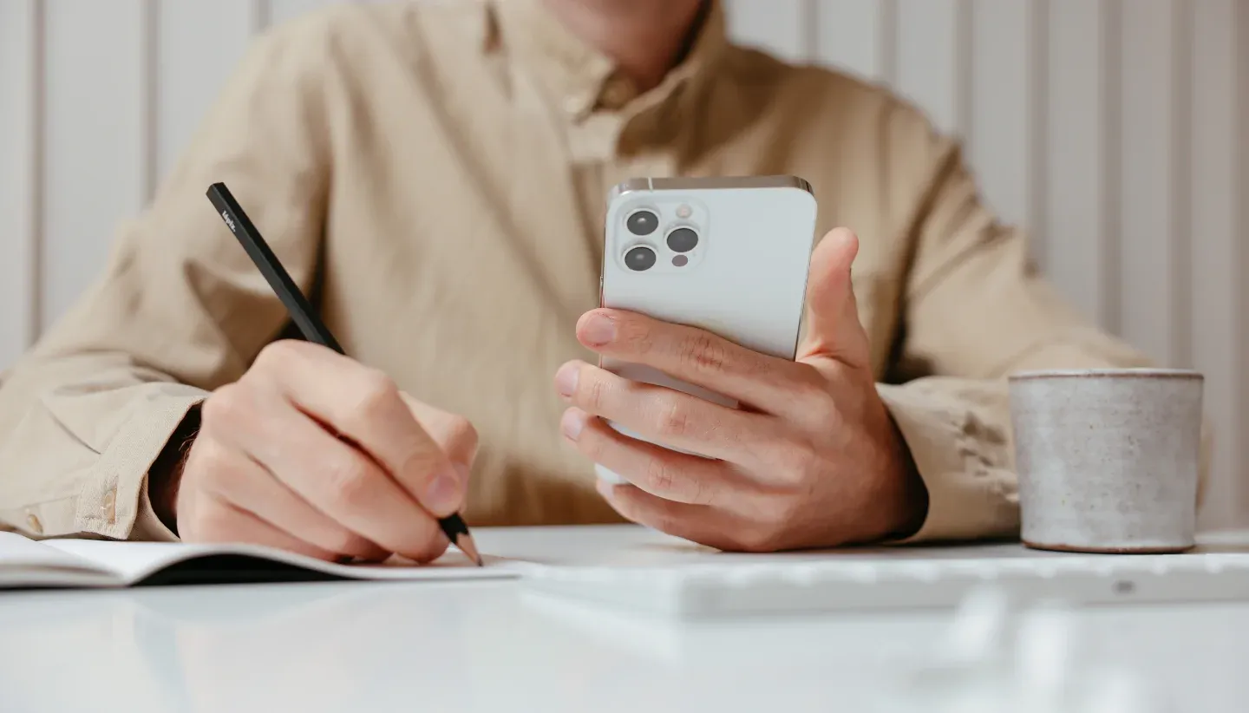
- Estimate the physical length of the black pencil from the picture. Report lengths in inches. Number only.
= 7
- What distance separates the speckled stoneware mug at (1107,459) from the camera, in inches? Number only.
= 23
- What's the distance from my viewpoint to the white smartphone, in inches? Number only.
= 21
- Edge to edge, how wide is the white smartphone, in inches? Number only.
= 3
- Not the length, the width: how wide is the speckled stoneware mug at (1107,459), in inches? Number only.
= 3
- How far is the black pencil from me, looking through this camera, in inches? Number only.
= 22
